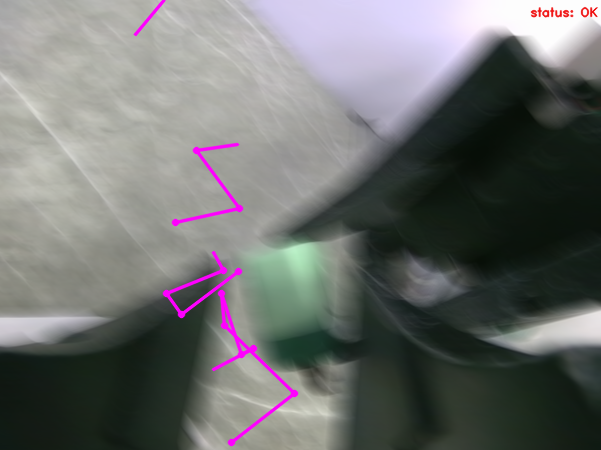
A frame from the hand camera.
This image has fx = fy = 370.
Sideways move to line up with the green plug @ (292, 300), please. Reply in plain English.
Probably 0.4 cm right.

